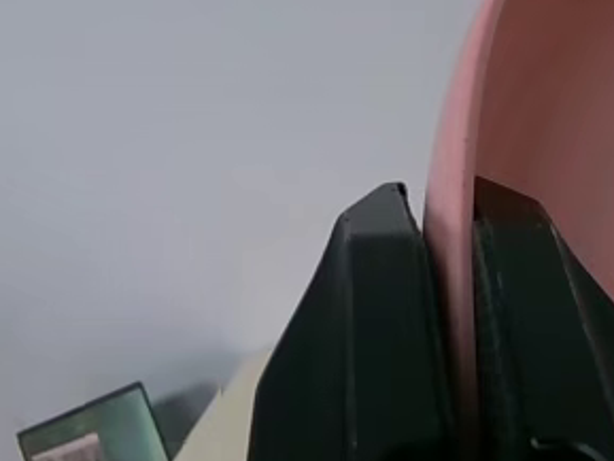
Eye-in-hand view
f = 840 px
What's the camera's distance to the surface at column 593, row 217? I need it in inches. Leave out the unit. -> 5.6
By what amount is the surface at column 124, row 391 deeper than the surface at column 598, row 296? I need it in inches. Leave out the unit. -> 37.5
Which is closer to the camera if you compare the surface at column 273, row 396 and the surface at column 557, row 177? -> surface at column 273, row 396
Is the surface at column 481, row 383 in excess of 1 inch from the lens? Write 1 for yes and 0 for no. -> 1
